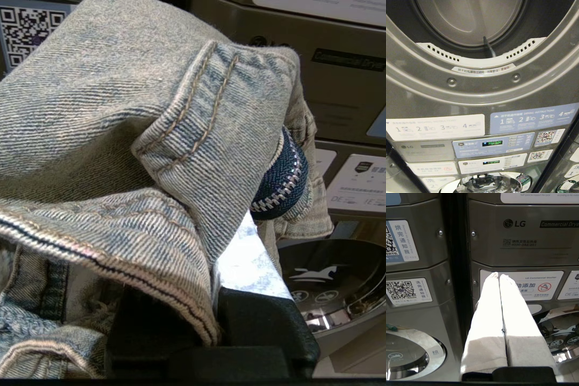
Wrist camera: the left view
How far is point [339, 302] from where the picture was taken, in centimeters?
86 centimeters

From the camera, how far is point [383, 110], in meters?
0.41 meters

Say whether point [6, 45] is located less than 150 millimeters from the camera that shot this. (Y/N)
N

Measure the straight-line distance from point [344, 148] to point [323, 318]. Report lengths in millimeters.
613 millimeters

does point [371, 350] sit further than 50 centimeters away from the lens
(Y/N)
Y

